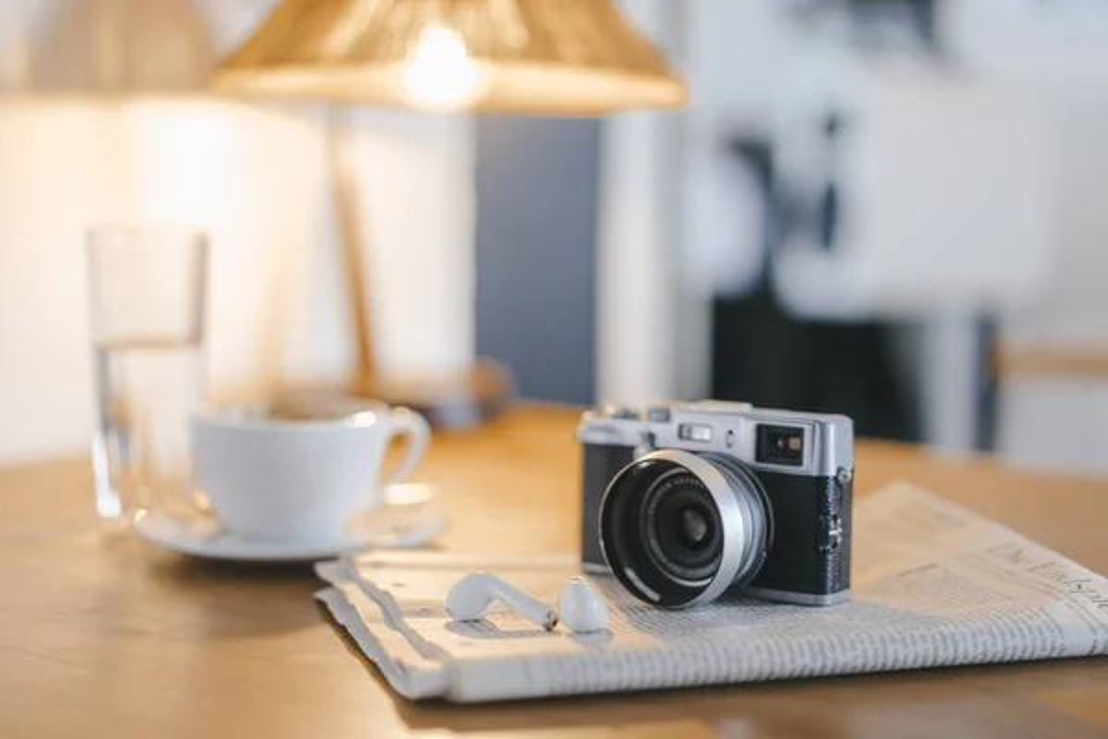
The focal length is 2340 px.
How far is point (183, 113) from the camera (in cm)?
162.4
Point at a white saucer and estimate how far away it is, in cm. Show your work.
Pixel: (264, 549)
Opposite edges: (146, 538), (445, 523)
Size in the image = sqrt((445 - 146)^2 + (538 - 523)^2) = 299 px
Physical size ≈ 14.4 cm
Depth = focal length * physical size / size in the image = 2340 * 14.4 / 299 = 112.7 cm
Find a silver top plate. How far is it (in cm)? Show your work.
Pixel: (724, 435)
Opposite edges: (580, 424), (850, 446)
Size in the image = sqrt((850 - 580)^2 + (446 - 424)^2) = 271 px
Physical size ≈ 11.7 cm
Depth = focal length * physical size / size in the image = 2340 * 11.7 / 271 = 101.0 cm
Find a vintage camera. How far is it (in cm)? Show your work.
Pixel: (719, 501)
Opposite edges: (584, 486), (850, 516)
Size in the image = sqrt((850 - 584)^2 + (516 - 486)^2) = 268 px
Physical size ≈ 11.3 cm
Depth = focal length * physical size / size in the image = 2340 * 11.3 / 268 = 98.7 cm
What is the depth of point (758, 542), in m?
0.976
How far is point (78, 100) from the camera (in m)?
1.511
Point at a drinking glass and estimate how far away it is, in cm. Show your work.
Pixel: (146, 363)
Opposite edges: (124, 525), (150, 230)
Size in the image = sqrt((150 - 124)^2 + (525 - 230)^2) = 296 px
Physical size ≈ 15.8 cm
Depth = focal length * physical size / size in the image = 2340 * 15.8 / 296 = 124.9 cm
